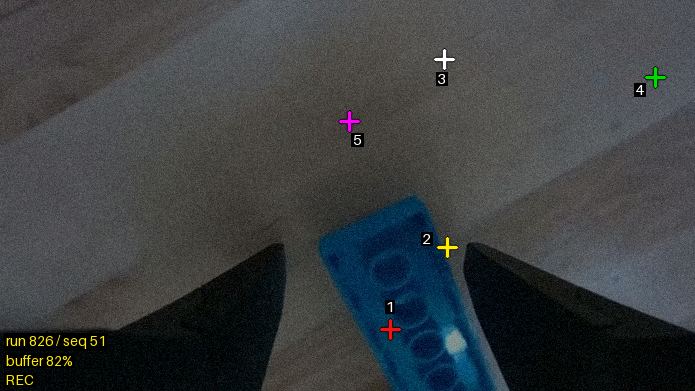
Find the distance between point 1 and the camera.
Around 0.110 m.
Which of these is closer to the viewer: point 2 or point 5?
It's point 5.
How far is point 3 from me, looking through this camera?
Around 0.102 m.
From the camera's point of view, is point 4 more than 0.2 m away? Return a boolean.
False
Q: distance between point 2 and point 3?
0.062 m
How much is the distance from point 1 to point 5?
About 0.065 m, straight-line.
